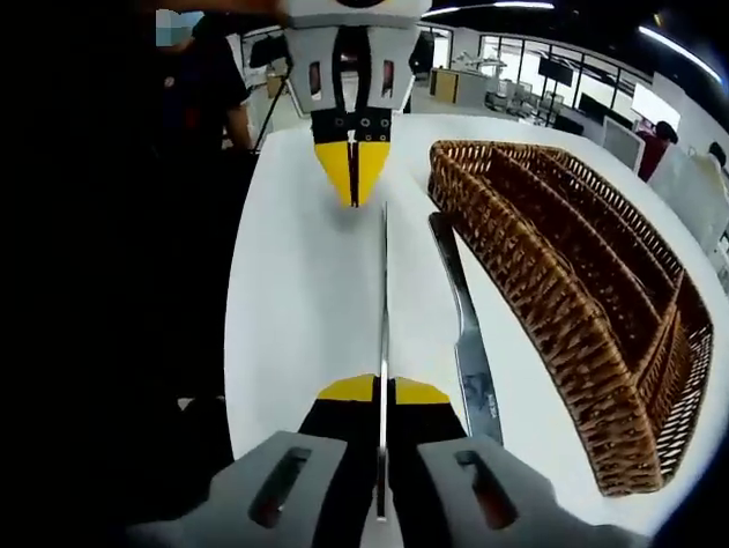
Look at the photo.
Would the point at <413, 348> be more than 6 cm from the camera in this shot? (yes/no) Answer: yes
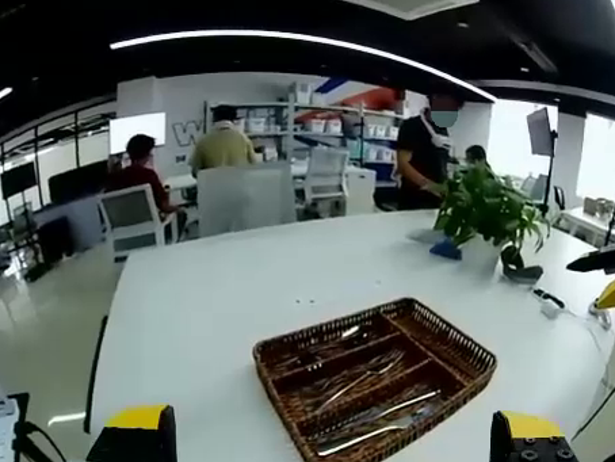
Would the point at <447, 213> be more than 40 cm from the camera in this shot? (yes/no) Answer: yes
